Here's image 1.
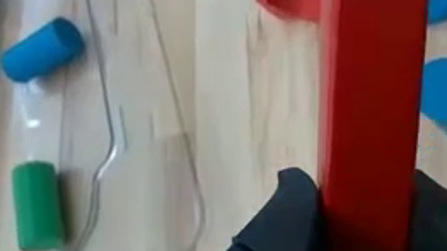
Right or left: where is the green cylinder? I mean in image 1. left
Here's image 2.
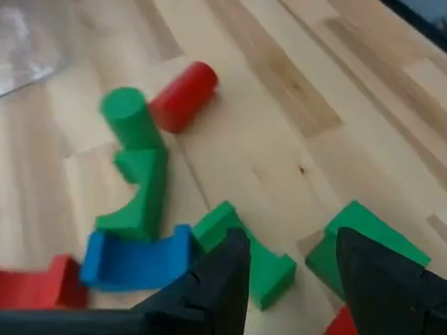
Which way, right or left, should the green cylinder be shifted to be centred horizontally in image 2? right
